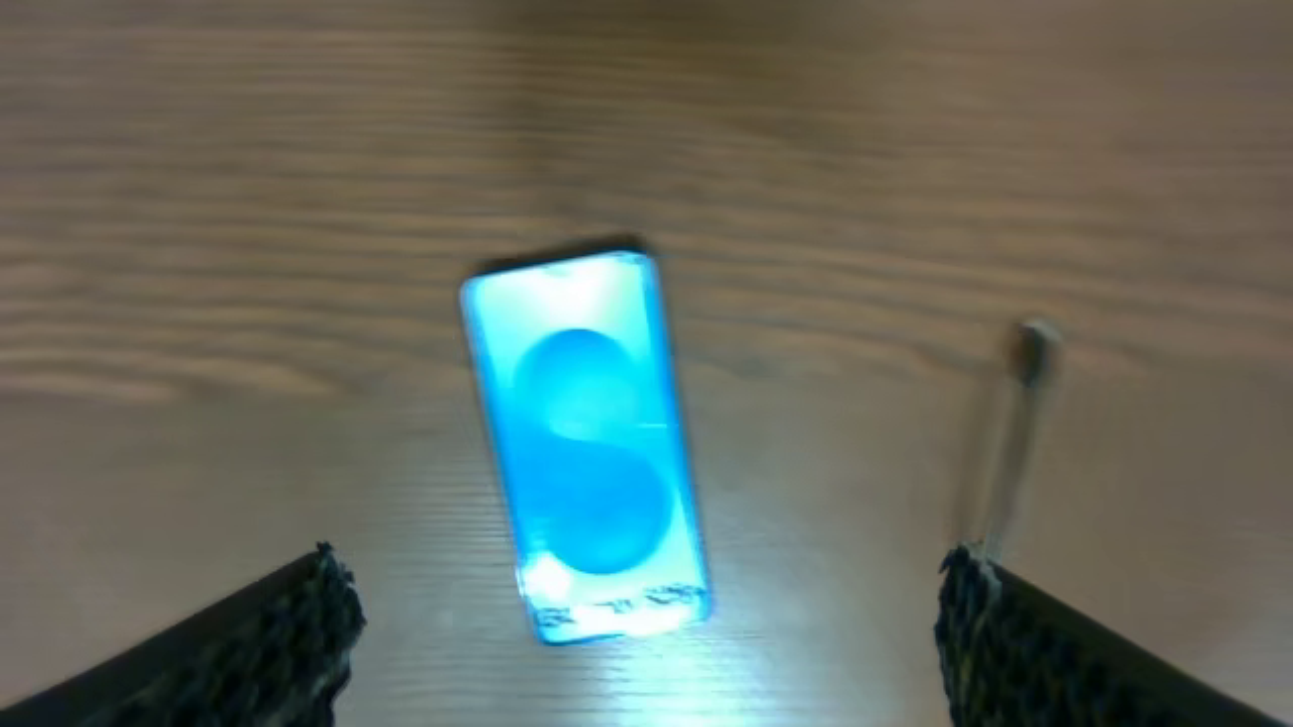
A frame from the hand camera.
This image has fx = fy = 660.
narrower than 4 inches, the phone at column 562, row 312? yes
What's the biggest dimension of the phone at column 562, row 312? 6.2 inches
